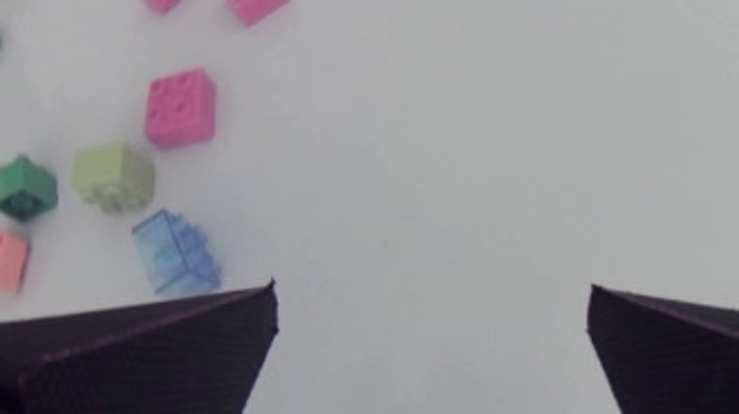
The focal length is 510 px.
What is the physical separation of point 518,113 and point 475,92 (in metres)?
0.022

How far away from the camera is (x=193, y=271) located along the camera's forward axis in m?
0.199

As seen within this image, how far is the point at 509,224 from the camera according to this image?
0.209 meters

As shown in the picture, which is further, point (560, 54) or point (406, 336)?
point (560, 54)

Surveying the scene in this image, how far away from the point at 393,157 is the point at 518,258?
7.1cm

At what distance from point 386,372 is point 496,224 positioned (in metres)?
0.077

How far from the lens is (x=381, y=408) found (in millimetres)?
195

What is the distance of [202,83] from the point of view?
0.239 m

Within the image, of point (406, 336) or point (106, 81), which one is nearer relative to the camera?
point (406, 336)

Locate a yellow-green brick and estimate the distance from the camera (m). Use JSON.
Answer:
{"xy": [117, 173], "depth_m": 0.214}

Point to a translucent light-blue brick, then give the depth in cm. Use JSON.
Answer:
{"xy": [173, 249], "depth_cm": 19.8}

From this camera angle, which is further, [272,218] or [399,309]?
[272,218]

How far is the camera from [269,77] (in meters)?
0.252

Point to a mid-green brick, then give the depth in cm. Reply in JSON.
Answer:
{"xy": [23, 189], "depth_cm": 22.4}

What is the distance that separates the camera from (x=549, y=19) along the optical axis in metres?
0.238

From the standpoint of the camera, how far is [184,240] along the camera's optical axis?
0.202 metres

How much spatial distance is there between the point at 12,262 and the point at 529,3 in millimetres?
316

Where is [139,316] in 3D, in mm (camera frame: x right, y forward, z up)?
(-34, 69, -16)

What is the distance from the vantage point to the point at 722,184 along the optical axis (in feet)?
0.644

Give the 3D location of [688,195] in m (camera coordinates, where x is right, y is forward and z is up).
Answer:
(0.143, 0.198, 0.003)
